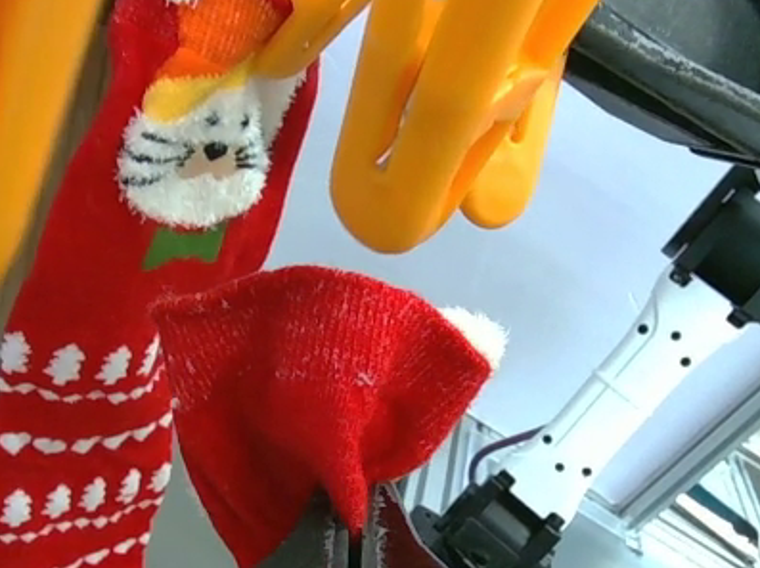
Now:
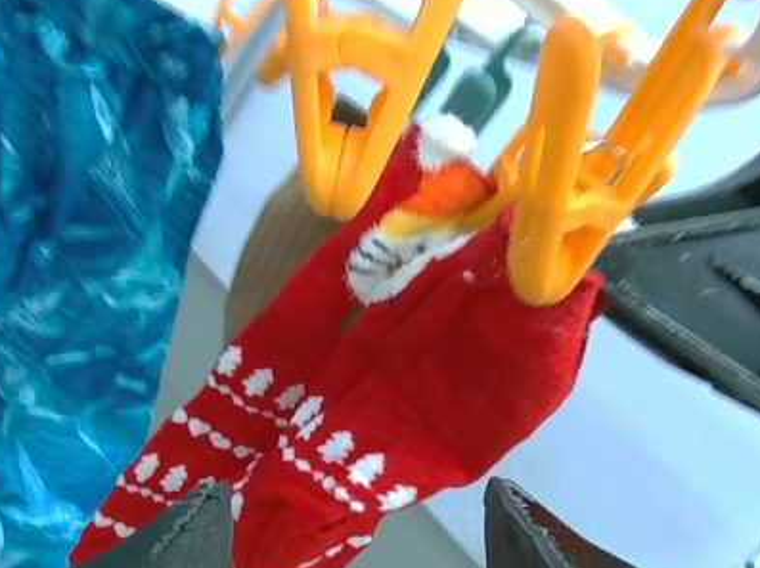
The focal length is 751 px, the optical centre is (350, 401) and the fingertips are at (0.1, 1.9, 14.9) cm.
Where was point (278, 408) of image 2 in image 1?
[106, 384]
